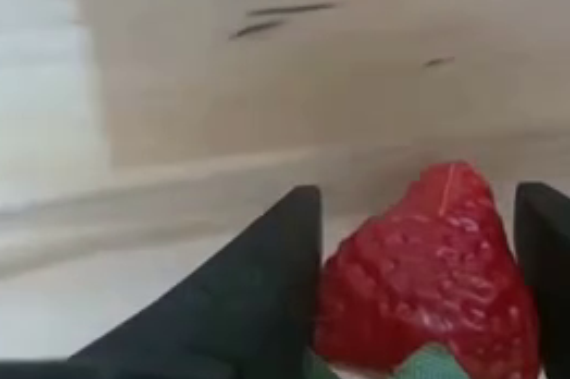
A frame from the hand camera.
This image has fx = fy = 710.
(1) Hey, how wide's the red strawberry seen at (425,288)?
(A) 25 mm
(B) 12 mm
Solution: A
(2) Guess how far the red strawberry seen at (425,288) is from the lens.
(A) 59 mm
(B) 86 mm
(C) 41 mm
Solution: B
